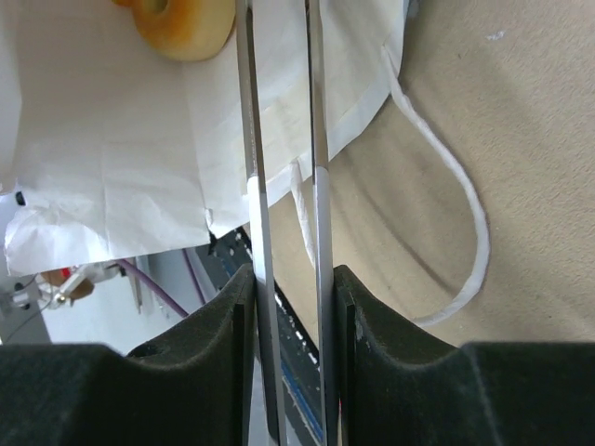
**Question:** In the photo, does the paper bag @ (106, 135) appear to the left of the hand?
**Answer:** Yes.

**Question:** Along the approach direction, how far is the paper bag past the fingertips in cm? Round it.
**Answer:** 12 cm.

